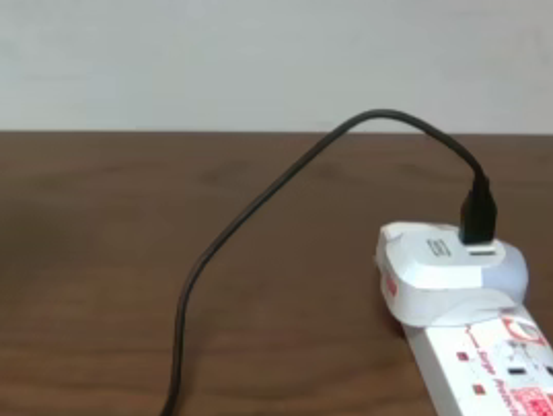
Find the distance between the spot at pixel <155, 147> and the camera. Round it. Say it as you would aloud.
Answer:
fifty-eight centimetres
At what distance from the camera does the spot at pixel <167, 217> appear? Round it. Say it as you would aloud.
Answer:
forty-eight centimetres
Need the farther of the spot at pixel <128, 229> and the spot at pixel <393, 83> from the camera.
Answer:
the spot at pixel <393, 83>
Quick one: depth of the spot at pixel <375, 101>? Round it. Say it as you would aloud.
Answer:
sixty-one centimetres
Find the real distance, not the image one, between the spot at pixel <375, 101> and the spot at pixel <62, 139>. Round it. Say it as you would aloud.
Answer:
twenty-eight centimetres
